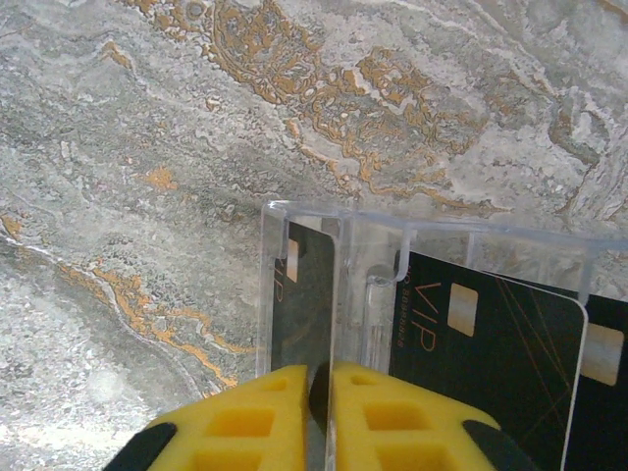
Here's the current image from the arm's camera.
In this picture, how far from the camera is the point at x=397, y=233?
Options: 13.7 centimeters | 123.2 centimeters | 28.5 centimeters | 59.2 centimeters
13.7 centimeters
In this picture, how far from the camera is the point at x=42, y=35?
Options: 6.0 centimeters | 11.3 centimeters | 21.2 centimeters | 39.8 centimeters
11.3 centimeters
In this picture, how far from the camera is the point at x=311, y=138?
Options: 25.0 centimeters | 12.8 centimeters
12.8 centimeters
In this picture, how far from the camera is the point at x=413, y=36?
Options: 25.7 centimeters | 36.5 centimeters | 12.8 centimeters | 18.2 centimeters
12.8 centimeters
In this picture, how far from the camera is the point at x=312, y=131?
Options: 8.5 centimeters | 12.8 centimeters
12.8 centimeters
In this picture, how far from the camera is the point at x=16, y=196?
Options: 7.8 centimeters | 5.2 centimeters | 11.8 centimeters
11.8 centimeters
